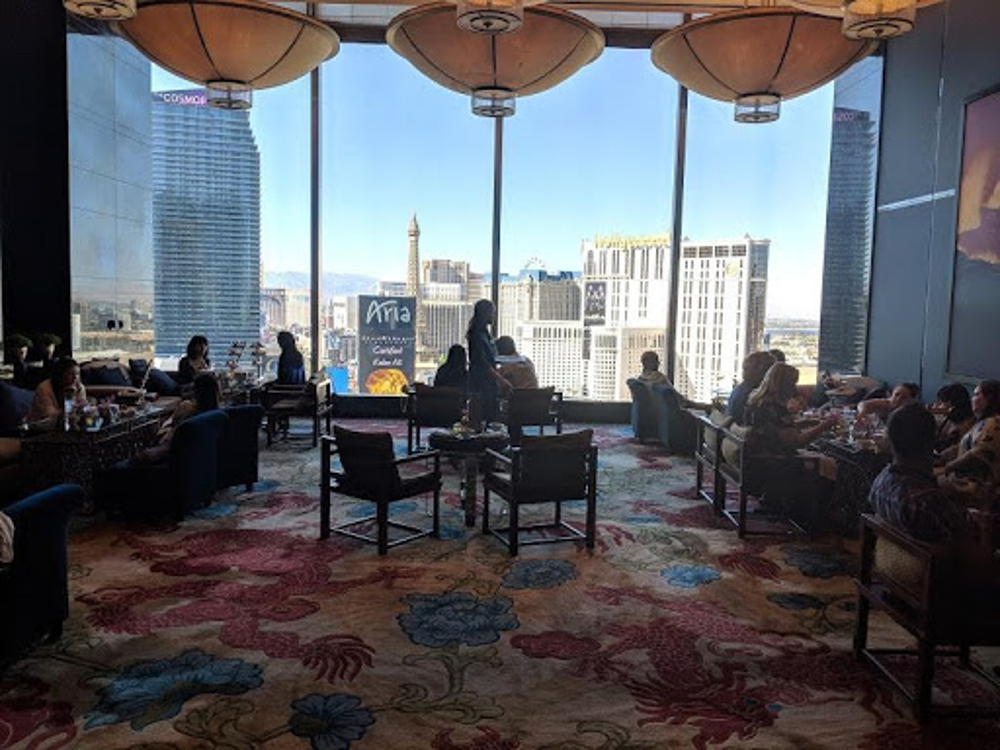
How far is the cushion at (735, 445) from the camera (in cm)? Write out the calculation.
Opposite edges: (738, 424), (729, 464)
True size ≈ 31.1 cm
Size in the image = √((738 - 729)² + (464 - 424)²) = 41 px
Focal length ≈ 770 px
Depth = focal length × true size / size in the image = 770 × 31.1 / 41 = 584.1 cm
